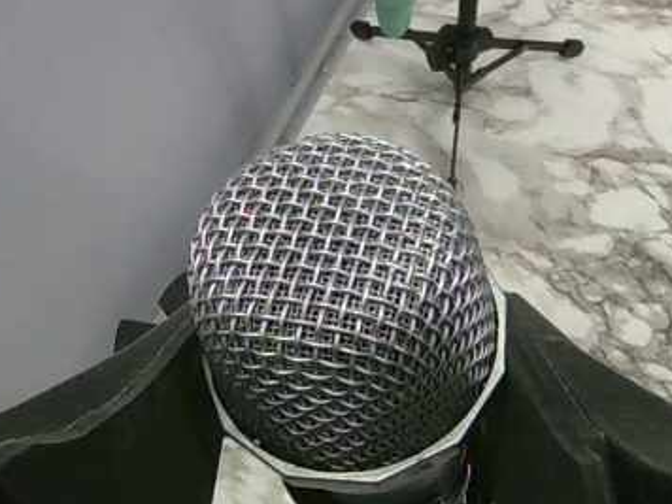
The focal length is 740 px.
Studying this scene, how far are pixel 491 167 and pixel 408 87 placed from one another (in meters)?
0.10

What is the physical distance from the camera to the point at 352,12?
68.1cm

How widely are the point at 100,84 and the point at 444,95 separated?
29.2 cm

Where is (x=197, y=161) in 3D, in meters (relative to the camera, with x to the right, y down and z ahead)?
(-0.103, -0.068, 0.560)

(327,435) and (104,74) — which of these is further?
(104,74)

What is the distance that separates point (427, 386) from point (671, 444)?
0.04 meters

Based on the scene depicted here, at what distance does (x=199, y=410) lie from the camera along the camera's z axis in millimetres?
123

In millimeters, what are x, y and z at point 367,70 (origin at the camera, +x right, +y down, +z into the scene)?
(27, -156, 629)

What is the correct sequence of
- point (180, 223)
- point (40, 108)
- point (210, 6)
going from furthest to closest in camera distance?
point (180, 223), point (210, 6), point (40, 108)

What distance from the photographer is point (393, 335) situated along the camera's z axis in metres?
0.11

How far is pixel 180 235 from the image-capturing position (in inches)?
22.65

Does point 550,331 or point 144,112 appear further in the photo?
point 144,112

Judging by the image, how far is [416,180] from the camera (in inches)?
4.65

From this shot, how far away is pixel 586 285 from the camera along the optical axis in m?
0.52

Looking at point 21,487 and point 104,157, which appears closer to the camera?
point 21,487

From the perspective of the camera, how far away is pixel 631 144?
0.57 m

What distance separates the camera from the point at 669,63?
60.7 cm

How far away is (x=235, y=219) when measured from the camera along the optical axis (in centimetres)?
11.6

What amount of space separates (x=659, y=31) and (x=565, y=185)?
191mm

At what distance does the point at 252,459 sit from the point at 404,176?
40.2 centimetres

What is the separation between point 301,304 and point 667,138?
1.790ft

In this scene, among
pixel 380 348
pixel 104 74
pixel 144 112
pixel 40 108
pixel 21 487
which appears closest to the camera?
pixel 21 487

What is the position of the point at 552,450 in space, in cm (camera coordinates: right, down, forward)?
(2.6, 2.4, 8.9)
